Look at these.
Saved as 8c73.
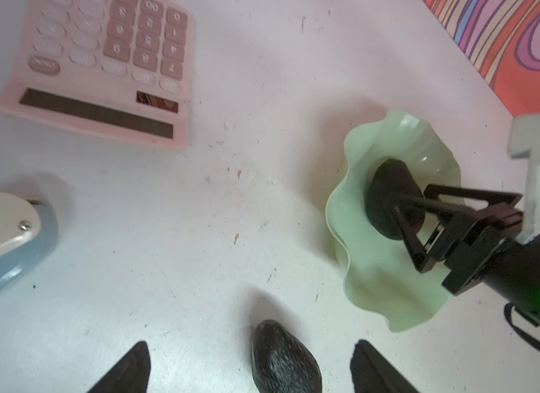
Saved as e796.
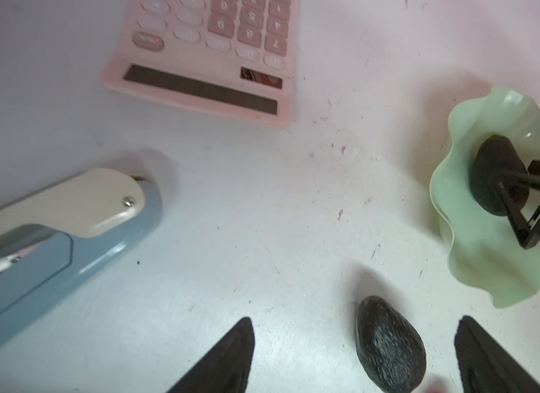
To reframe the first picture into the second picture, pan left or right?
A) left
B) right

A)

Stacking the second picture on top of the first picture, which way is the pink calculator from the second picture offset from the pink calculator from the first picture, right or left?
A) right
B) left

A)

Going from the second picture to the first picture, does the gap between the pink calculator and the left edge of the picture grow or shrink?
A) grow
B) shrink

B)

